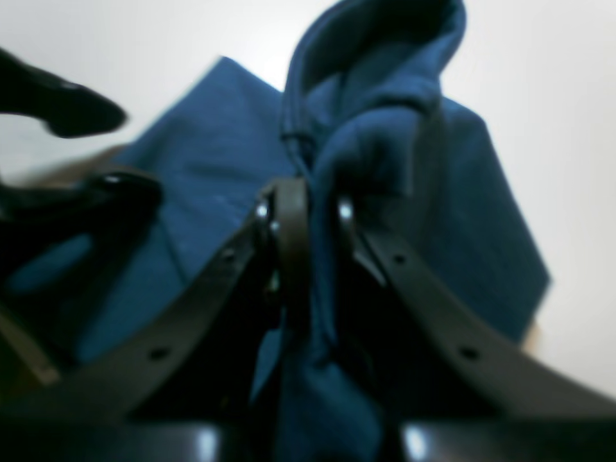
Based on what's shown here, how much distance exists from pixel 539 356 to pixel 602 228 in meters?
0.094

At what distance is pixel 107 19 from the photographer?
26.4 centimetres

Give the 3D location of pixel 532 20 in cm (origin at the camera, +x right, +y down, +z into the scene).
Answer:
(17.8, -16.7, 27.2)

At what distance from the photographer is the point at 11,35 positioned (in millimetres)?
259

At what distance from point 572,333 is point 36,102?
33.3 cm

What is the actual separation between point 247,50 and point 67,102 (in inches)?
4.78

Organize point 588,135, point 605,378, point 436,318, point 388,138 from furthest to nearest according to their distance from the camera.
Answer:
1. point 588,135
2. point 605,378
3. point 388,138
4. point 436,318

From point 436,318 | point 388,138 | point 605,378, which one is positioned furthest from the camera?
point 605,378

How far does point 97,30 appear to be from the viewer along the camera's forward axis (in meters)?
0.261

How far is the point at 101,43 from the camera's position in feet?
0.843

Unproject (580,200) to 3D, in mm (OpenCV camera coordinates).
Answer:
(174, -19, 219)

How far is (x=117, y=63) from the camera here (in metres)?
0.251

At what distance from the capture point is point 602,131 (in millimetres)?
238

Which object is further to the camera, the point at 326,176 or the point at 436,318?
the point at 326,176

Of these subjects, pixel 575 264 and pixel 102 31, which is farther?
pixel 102 31

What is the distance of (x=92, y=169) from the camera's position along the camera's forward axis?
23.1cm

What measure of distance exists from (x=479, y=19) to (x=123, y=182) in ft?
0.930

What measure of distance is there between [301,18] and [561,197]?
0.223 metres

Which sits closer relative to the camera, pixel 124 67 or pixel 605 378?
pixel 605 378

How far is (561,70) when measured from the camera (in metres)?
0.255

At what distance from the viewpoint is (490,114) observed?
0.788 ft

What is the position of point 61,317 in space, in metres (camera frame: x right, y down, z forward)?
(-0.140, 0.050, 0.203)

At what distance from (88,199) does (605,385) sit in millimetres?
296
